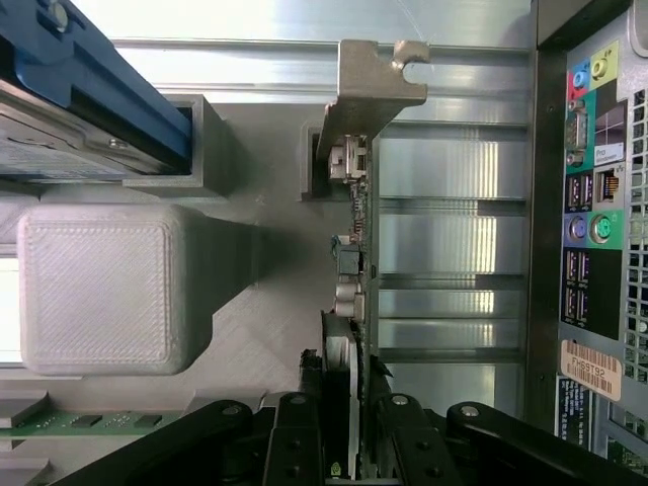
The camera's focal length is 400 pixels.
Input: pixel <314, 243> further than 50 centimeters from cam
Answer yes or no.
Output: No
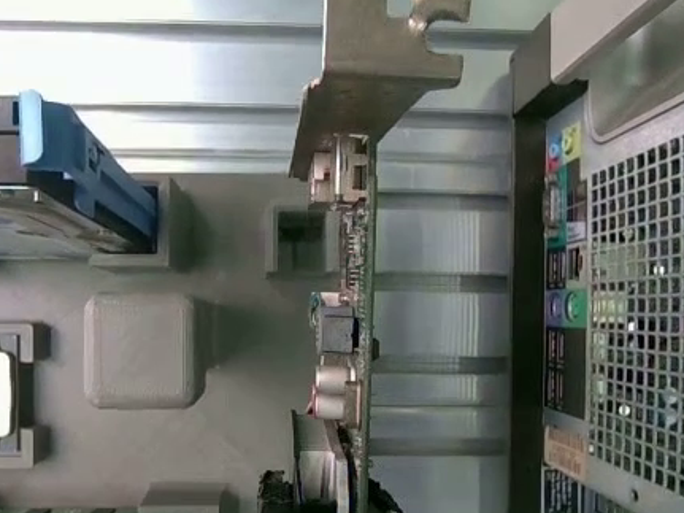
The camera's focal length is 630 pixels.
Input: pixel <594, 415> further than 11 centimeters from cam
Answer yes or no.
Output: Yes
